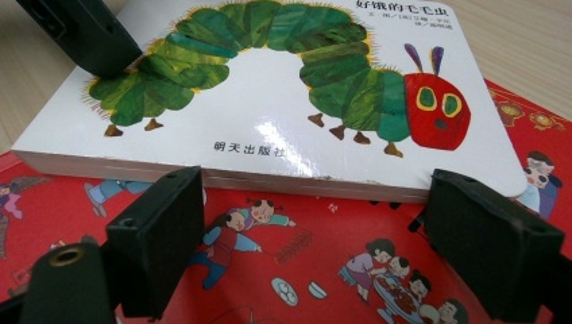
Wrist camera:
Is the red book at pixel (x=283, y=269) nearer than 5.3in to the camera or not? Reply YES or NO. YES
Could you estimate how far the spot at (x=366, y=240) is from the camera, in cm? The camera sees the spot at (x=366, y=240) at a depth of 9.8cm.
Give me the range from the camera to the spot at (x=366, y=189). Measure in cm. The estimated depth of the spot at (x=366, y=189) from the camera is 10.0cm.
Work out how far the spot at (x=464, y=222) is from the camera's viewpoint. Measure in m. From where the picture was taken, the spot at (x=464, y=222) is about 0.073m away.
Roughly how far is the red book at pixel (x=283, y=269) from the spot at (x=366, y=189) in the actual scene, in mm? A string stretched from the red book at pixel (x=283, y=269) to the spot at (x=366, y=189) would measure 38mm.
